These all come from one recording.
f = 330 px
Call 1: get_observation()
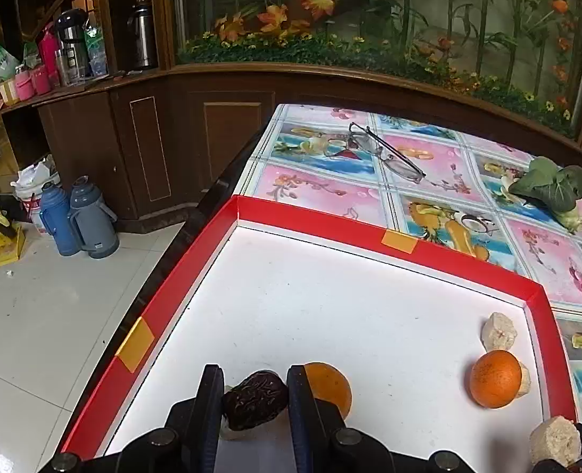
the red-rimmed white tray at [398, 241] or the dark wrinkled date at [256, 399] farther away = the red-rimmed white tray
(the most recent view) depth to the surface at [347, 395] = 12.9 cm
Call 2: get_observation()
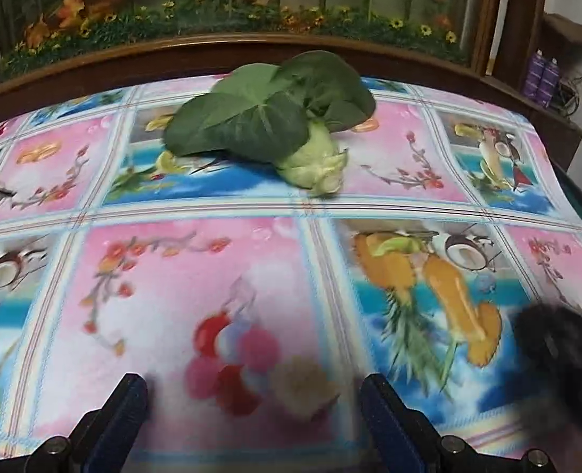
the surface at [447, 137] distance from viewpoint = 27.7 cm
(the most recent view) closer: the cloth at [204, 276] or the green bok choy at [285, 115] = the cloth
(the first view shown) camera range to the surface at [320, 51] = 103.8 cm
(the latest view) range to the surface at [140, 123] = 24.7 cm
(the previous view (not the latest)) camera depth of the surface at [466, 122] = 104.2 cm
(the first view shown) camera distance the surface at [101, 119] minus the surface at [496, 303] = 82.6 cm
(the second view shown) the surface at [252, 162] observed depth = 22.7 cm
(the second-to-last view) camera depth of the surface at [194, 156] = 130.0 cm
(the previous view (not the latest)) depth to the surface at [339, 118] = 46.5 cm
